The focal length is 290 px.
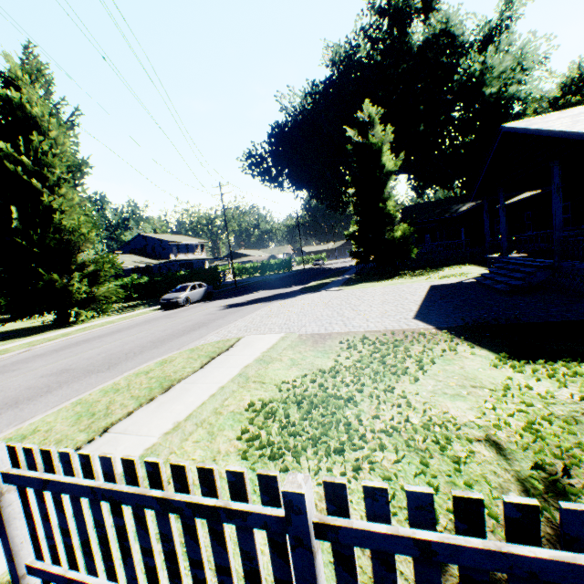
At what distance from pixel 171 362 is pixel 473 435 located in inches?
274

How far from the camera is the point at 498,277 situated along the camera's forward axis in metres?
12.9

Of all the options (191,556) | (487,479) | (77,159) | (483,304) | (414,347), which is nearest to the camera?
(191,556)

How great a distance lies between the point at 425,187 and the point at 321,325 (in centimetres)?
5081

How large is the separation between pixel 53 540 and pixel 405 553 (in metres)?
2.64

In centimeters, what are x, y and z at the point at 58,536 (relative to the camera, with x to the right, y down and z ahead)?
(-181, 189, 226)

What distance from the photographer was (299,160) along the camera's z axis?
46.6 m

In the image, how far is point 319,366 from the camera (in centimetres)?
646

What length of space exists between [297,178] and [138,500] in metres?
48.4

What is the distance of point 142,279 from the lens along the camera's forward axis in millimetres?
36188

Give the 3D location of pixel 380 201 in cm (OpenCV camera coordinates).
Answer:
(708, -730, 2347)

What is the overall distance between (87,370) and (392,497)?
8.93m

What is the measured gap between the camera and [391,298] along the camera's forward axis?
13.5m

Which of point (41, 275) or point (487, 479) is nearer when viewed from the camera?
point (487, 479)

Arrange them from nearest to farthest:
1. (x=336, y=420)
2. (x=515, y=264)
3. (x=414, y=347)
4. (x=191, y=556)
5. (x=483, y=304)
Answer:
1. (x=191, y=556)
2. (x=336, y=420)
3. (x=414, y=347)
4. (x=483, y=304)
5. (x=515, y=264)

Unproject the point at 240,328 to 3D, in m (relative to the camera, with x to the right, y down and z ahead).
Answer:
(-2.01, 1.40, 11.38)

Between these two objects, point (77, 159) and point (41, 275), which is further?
point (77, 159)

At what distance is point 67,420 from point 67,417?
14 centimetres

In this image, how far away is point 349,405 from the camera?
471 cm

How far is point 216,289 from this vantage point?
113 feet

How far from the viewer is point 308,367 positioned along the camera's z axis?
6492 mm

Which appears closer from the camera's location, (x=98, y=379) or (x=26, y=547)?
(x=26, y=547)

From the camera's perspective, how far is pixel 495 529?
291 cm
